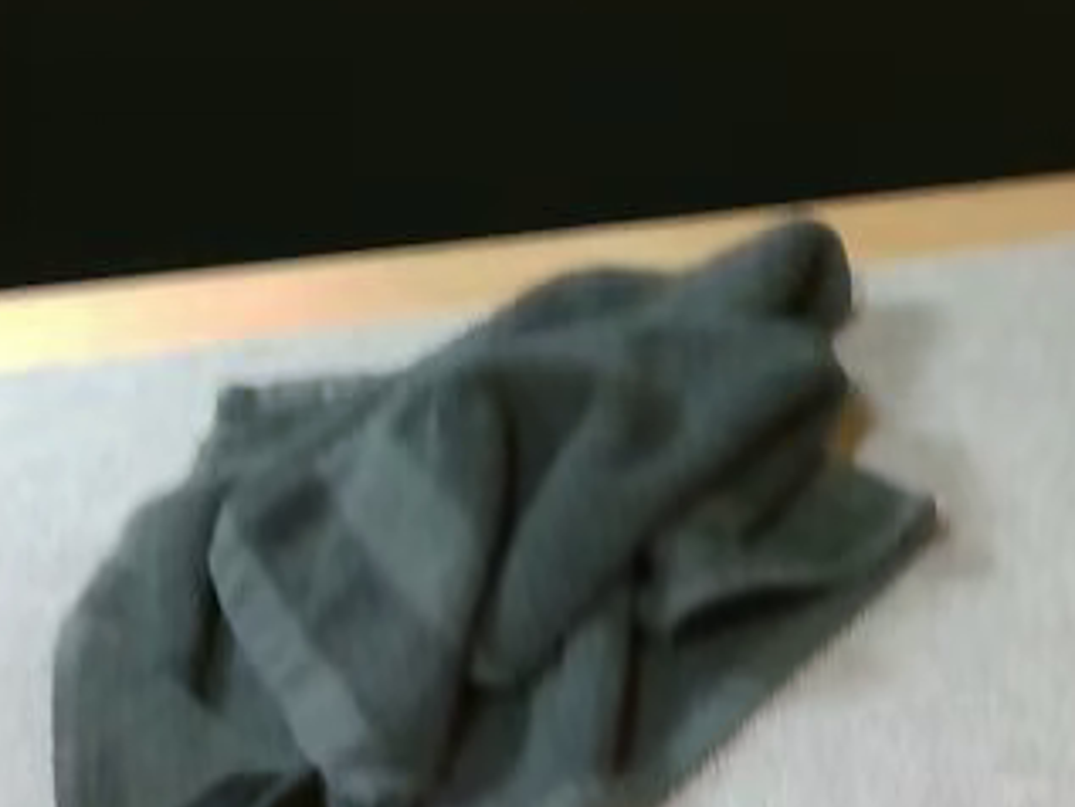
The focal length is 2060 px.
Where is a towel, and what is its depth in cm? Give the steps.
Pixel: (490, 581)
Edges: (57, 739), (853, 468)
Size in the image = sqrt((853 - 57)**2 + (739 - 468)**2) = 841 px
Physical size ~ 23.5 cm
Distance = focal length * physical size / size in the image = 2060 * 23.5 / 841 = 57.6 cm
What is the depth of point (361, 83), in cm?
125.6
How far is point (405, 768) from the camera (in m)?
0.534
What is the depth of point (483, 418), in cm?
58.2
